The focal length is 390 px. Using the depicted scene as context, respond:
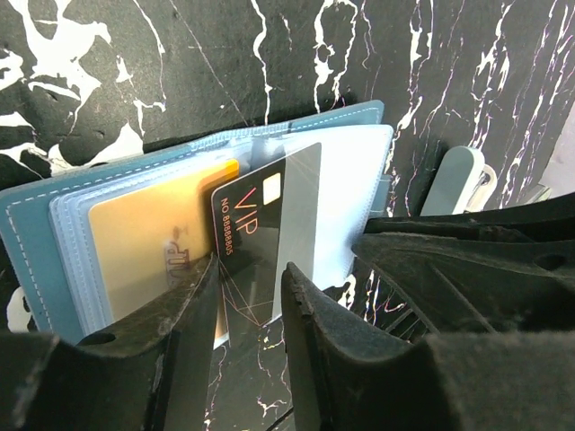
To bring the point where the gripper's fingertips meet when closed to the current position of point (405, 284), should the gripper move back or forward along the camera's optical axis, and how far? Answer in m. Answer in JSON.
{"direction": "forward", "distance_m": 0.043}

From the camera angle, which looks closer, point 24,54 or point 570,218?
point 24,54

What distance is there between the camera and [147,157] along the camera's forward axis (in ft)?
0.385

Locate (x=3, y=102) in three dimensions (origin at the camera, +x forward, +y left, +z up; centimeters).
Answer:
(8.7, 6.8, 2.7)

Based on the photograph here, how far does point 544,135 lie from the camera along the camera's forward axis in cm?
43.7

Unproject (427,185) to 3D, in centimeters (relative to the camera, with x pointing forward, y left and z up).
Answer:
(28.0, -9.7, 2.1)

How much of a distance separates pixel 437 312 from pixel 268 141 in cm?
11.5

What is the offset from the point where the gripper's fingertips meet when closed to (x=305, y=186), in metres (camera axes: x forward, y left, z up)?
(0.010, -0.022, 0.031)

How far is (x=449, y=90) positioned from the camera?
24.0cm

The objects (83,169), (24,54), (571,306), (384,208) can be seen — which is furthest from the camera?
(384,208)

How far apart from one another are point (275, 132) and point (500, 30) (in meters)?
0.190

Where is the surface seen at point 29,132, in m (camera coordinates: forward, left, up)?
(0.094, 0.066, 0.021)

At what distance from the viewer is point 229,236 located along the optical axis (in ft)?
0.458

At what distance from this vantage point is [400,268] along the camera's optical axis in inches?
7.44

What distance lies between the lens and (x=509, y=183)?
428 mm

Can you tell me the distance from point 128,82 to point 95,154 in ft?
0.075

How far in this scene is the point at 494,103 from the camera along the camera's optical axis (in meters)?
0.298

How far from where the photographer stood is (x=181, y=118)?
12.3cm

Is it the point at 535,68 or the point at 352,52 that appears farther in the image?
the point at 535,68

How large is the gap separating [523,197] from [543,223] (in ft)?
1.240

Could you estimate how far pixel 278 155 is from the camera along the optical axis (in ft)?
0.472

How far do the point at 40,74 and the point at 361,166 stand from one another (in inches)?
5.11

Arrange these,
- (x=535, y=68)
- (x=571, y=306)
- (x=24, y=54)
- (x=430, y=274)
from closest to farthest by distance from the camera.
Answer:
(x=24, y=54) → (x=571, y=306) → (x=430, y=274) → (x=535, y=68)

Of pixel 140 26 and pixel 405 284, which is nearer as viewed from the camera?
pixel 140 26

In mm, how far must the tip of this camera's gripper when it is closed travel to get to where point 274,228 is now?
19

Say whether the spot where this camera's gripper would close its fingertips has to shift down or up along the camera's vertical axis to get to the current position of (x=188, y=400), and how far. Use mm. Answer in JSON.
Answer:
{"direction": "down", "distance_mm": 21}

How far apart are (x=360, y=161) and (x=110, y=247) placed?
0.367ft
